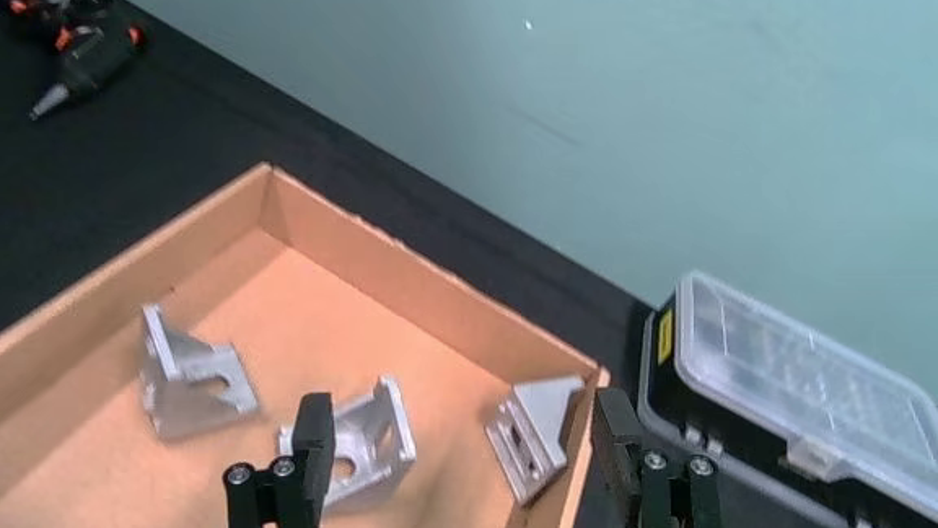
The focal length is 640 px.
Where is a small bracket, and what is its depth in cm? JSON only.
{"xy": [212, 360], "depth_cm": 26.4}
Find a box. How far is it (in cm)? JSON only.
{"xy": [35, 470], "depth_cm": 22.0}
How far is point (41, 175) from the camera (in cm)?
32.7
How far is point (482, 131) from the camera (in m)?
0.723
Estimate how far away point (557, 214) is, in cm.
73.1
